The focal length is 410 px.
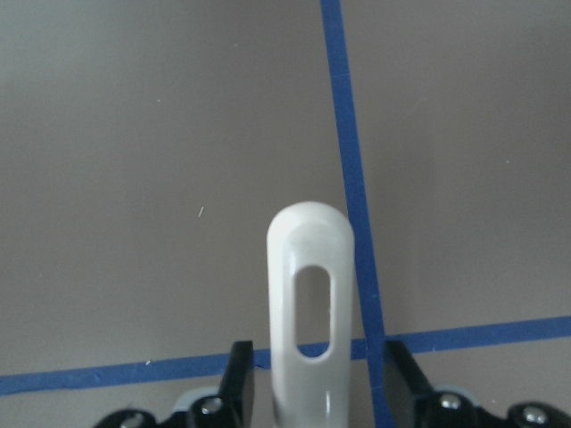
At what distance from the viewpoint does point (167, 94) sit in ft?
0.68

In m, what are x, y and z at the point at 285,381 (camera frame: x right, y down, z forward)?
(0.000, 0.072, 0.180)

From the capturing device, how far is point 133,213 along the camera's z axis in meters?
0.20

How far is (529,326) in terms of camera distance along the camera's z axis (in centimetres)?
19.6

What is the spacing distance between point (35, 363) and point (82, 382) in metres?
0.03

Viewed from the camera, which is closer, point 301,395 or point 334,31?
point 301,395

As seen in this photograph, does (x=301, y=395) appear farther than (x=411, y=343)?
No

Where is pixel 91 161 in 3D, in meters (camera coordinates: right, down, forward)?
(-0.097, -0.027, 0.206)

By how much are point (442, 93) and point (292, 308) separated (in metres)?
0.13

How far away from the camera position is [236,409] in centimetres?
11.7

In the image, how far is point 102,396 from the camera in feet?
0.65

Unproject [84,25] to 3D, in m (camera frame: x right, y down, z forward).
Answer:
(-0.103, -0.097, 0.210)

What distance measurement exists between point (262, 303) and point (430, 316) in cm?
8.0

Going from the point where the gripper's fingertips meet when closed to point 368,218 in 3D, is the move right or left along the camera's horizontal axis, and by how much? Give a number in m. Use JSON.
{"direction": "right", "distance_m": 0.028}

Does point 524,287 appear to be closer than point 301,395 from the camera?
No

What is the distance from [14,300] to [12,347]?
0.074 ft

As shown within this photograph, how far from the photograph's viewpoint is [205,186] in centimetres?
20.4

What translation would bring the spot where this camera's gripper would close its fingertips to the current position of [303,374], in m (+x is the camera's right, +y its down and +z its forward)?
(-0.005, 0.011, 0.019)

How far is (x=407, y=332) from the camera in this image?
0.648ft

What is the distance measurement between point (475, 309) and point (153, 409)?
0.16 meters

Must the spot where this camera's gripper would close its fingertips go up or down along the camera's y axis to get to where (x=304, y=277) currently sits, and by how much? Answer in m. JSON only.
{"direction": "up", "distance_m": 0.028}

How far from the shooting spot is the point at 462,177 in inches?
7.92

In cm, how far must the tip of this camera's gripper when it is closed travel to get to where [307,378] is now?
2.2

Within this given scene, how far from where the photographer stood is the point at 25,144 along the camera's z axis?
0.681 ft

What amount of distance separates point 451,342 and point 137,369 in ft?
0.49
